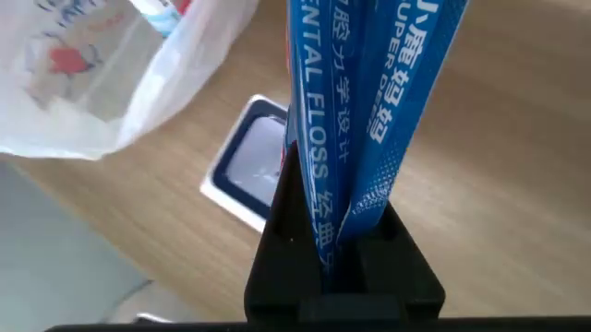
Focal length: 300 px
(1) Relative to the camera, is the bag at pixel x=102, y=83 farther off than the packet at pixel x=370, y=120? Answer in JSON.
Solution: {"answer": true}
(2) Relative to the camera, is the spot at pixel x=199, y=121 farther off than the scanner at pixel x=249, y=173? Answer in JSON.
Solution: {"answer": true}
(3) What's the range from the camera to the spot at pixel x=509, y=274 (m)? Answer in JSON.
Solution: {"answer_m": 0.255}
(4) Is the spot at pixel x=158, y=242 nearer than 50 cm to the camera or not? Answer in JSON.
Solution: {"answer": true}
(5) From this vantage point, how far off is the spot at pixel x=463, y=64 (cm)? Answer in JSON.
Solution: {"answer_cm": 29.5}
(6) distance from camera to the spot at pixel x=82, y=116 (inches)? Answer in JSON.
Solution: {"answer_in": 13.6}
